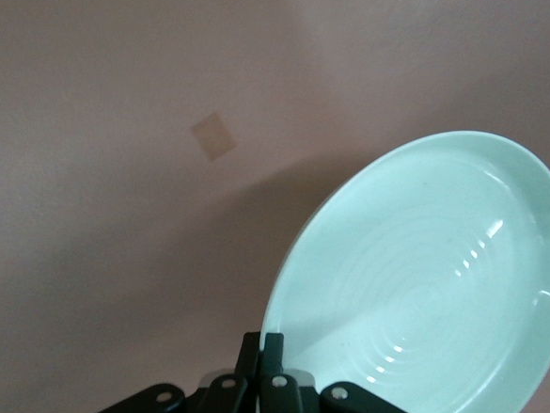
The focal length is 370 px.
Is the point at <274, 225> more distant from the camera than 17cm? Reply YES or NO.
YES
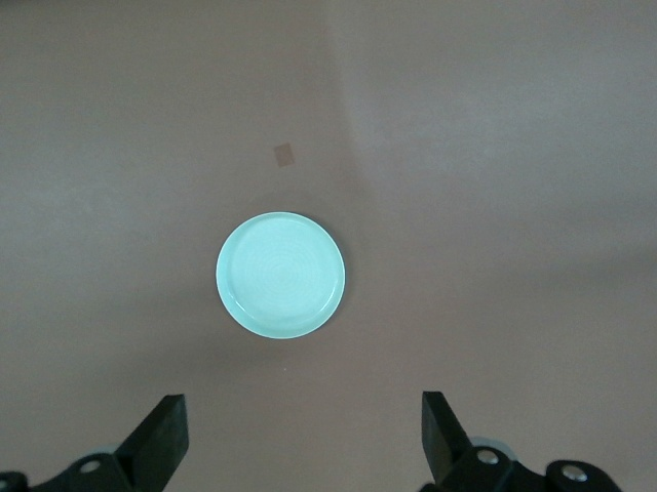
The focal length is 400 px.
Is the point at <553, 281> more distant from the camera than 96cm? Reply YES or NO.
NO
